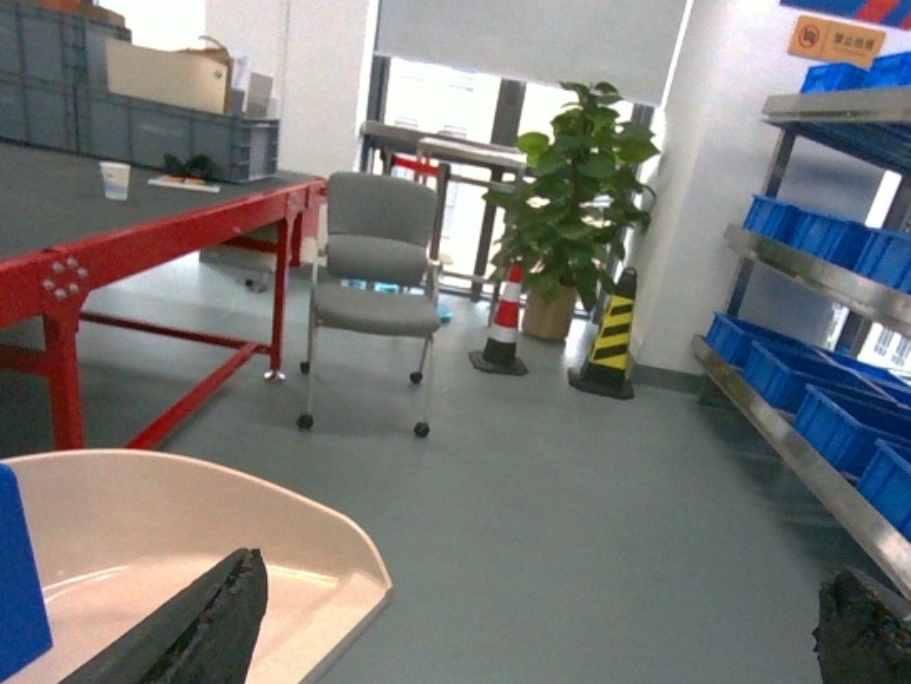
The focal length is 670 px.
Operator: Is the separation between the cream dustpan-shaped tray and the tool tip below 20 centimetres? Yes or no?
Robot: no
